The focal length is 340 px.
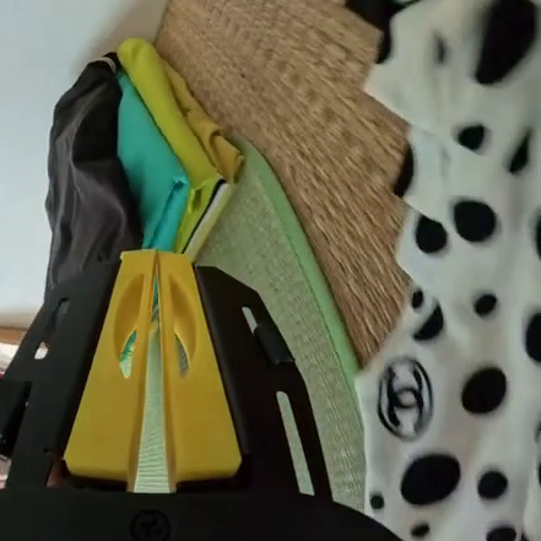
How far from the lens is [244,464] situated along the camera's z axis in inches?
2.53

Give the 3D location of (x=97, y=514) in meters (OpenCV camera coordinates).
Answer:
(-0.023, 0.039, 0.041)

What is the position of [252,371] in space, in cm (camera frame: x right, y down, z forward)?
(-0.4, 2.4, 8.0)

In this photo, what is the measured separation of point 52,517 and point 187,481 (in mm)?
27

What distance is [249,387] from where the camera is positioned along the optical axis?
0.077 meters

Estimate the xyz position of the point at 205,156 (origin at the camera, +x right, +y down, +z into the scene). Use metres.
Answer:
(-0.042, -0.079, 0.228)

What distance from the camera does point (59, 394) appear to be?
60 mm

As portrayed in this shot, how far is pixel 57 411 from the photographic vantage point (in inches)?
2.24

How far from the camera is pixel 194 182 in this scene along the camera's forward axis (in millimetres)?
222

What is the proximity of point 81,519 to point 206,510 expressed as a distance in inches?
0.79

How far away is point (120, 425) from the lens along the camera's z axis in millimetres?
61

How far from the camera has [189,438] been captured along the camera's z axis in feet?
0.210

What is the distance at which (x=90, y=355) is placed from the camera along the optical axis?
0.233ft

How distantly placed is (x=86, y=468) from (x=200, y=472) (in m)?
0.022

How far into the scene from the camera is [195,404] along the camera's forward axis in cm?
7.1
